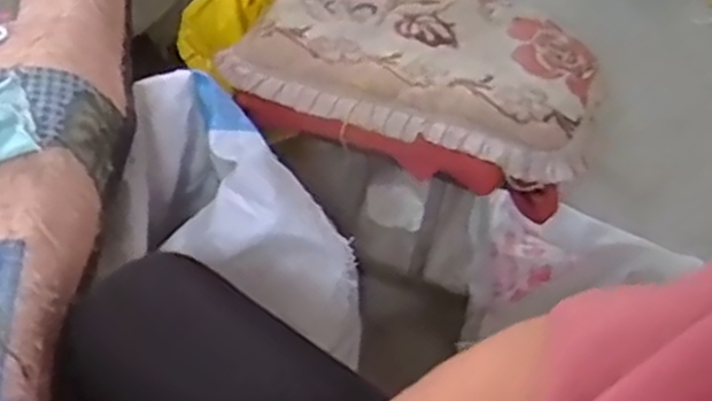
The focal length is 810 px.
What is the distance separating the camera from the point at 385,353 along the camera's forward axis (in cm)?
115.8

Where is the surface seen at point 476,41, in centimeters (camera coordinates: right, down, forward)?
(15.4, -20.3, 103.3)

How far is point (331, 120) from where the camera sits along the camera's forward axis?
3.156 feet

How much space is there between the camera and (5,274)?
563mm

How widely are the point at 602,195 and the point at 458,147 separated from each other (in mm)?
436

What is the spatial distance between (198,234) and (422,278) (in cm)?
41.0

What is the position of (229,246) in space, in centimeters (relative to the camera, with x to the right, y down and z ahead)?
(-13.3, 4.8, 85.4)

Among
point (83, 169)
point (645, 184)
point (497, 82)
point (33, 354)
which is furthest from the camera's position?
point (645, 184)

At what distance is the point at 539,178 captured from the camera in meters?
0.93

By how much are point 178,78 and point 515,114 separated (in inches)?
15.17

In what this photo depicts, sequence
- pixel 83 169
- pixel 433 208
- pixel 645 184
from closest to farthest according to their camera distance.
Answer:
pixel 83 169
pixel 433 208
pixel 645 184

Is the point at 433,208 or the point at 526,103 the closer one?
the point at 526,103

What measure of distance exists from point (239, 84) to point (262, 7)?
17.9 cm

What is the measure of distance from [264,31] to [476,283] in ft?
1.47

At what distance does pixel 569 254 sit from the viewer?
1.10 metres

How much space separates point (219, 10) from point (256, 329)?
0.62 metres

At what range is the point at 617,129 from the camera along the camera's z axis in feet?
4.04

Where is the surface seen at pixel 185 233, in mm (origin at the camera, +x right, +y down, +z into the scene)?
(-180, 35, 863)

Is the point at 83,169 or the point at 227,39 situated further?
the point at 227,39

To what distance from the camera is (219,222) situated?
0.84 metres

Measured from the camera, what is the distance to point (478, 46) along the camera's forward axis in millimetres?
1026

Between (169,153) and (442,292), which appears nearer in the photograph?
(169,153)

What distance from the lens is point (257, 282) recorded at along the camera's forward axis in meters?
0.87
